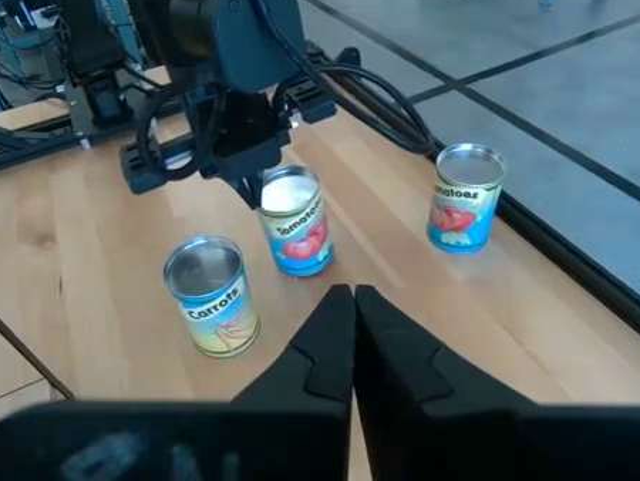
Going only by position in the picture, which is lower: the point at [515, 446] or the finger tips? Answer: In the picture, the point at [515, 446] appears lower than the finger tips.
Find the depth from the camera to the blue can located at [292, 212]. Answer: I'd estimate 44 cm.
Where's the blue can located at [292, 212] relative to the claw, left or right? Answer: Left, that's it.
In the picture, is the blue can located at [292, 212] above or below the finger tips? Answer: The blue can located at [292, 212] appears above the finger tips in the picture.
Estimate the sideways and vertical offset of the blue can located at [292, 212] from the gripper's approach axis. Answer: Move 3 cm left and 9 cm down.
